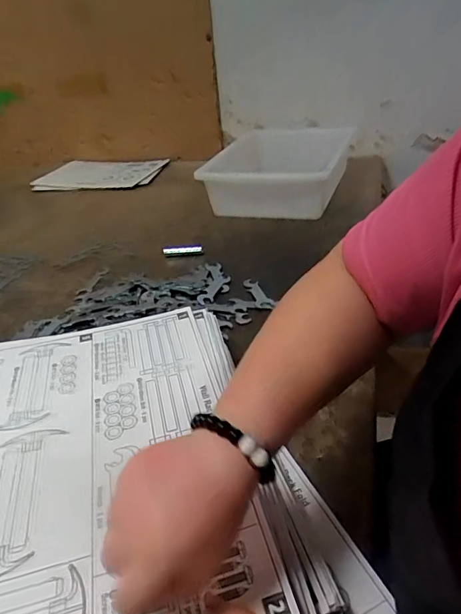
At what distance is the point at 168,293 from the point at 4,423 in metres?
0.35

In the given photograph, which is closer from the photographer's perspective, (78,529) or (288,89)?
(78,529)

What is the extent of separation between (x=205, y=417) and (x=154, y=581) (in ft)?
0.30

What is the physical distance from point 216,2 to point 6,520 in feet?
4.29

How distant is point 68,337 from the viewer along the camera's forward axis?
54.8 cm

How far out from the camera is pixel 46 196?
51.27 inches

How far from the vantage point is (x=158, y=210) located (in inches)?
43.95

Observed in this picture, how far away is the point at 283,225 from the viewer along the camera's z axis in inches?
37.83

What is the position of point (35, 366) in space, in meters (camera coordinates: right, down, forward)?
(-0.221, 0.068, 0.503)

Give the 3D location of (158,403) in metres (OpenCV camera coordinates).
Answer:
(-0.071, 0.096, 0.438)

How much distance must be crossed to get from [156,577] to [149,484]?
0.151 feet

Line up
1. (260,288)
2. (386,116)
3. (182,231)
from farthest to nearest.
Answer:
(386,116) → (182,231) → (260,288)

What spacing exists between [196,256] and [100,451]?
529 mm

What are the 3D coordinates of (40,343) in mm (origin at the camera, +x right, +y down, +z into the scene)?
(-231, 45, 537)

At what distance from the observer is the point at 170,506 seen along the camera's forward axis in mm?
241

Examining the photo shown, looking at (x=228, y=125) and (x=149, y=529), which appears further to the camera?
(x=228, y=125)

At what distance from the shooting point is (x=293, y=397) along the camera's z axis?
0.950ft

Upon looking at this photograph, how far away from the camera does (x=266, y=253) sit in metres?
0.86

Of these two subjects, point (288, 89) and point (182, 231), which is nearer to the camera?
point (182, 231)

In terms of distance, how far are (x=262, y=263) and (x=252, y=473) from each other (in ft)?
1.91

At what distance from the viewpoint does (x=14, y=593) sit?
0.981 feet

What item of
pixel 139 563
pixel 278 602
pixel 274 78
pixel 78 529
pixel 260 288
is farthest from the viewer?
pixel 274 78

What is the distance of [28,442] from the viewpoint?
1.349 ft
